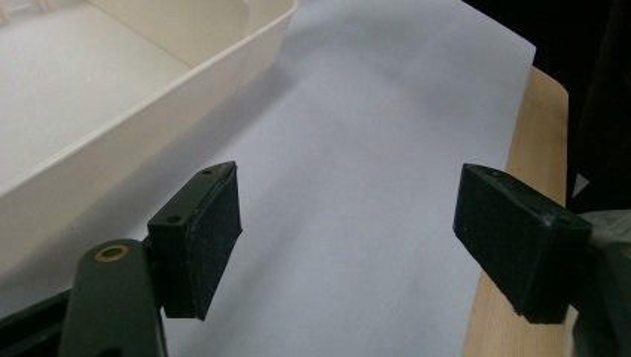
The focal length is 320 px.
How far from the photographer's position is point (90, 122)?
0.558 ft

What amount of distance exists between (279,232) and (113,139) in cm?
8.7

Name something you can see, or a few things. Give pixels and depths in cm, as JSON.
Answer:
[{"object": "tray", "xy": [136, 112], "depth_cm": 12.1}]

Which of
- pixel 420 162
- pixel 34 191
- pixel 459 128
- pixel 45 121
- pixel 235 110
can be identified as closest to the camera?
pixel 34 191

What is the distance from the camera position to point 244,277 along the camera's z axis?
0.15 m

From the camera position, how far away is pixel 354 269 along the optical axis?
0.17 metres

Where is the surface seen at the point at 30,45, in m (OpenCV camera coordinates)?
(-0.164, -0.077, 0.184)

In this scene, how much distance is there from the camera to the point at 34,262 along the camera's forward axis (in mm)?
128

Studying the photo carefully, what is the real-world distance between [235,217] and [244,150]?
3.63 inches

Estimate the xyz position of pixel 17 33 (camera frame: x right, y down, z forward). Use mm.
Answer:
(-172, -84, 186)

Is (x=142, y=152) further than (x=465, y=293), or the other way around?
(x=465, y=293)

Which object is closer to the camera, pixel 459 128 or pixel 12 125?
pixel 12 125

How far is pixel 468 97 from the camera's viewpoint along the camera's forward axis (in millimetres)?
302

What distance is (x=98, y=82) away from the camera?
7.28 inches

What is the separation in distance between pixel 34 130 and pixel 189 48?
96 millimetres

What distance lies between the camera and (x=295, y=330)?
146mm

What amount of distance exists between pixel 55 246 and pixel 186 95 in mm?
84

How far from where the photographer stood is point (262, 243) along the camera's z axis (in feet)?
0.54
